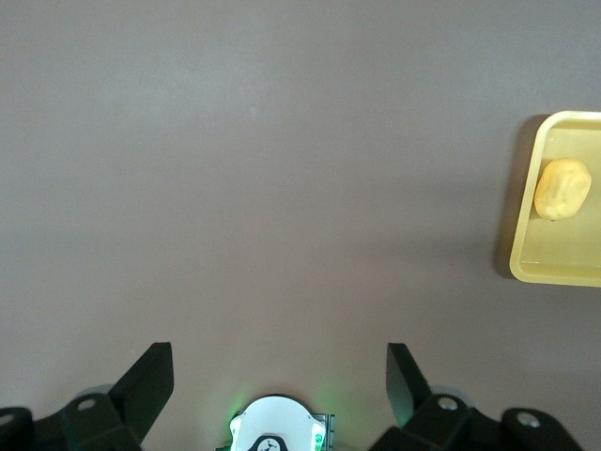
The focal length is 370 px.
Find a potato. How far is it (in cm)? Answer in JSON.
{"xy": [562, 189], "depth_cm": 51.8}
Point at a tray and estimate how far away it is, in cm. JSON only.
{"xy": [554, 268], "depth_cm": 58.7}
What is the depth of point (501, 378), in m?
0.647
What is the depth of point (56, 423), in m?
0.103
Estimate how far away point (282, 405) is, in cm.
68.3
